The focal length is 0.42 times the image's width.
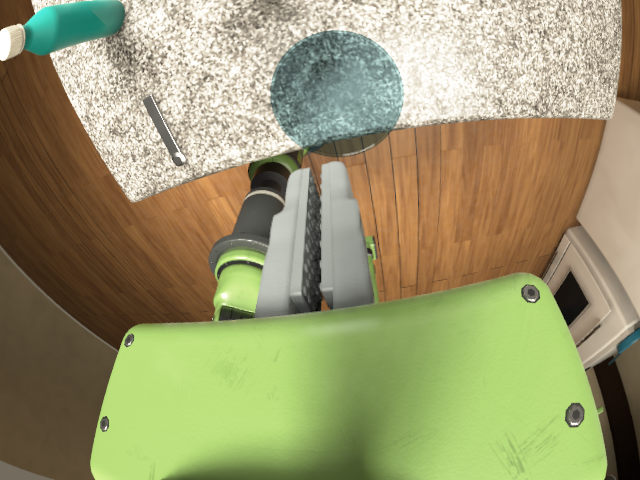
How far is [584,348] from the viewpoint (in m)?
1.36

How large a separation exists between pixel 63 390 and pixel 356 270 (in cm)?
559.2

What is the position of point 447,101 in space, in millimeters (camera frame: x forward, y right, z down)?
(297, 170, -185)

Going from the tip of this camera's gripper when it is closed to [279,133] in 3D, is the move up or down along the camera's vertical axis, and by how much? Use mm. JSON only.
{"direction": "up", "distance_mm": 104}

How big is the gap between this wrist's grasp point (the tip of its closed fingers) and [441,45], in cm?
26.9

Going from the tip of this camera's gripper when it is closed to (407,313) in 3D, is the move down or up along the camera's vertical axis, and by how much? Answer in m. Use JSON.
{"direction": "down", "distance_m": 0.052}

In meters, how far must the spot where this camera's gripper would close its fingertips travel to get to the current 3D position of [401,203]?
1.50

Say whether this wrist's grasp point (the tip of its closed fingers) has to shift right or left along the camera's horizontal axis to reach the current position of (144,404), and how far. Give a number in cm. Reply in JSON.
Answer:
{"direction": "left", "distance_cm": 3.9}

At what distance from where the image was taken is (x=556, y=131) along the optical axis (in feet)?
3.61

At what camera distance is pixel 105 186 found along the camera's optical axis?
55.66 inches

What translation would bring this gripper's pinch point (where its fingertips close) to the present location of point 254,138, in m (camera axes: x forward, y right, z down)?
(0.202, -0.091, -0.100)

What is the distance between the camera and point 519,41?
216 millimetres

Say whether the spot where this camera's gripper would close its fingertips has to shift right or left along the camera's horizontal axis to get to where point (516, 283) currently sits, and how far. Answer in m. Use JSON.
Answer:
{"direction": "right", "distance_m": 0.037}

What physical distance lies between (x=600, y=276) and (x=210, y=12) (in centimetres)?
256.4

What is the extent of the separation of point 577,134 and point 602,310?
1312mm

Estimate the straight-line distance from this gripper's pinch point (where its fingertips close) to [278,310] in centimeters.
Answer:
9.4

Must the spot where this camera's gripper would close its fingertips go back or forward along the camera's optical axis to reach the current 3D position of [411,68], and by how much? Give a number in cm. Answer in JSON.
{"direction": "forward", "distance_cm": 13.0}

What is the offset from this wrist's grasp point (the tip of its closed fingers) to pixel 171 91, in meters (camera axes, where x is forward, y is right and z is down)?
(0.143, -0.201, -0.161)

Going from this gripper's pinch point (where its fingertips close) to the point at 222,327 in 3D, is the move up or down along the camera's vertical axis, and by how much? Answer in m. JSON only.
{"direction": "down", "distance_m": 0.058}

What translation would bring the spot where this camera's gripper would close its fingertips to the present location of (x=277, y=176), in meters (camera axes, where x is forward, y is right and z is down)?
(0.544, -0.113, -0.128)
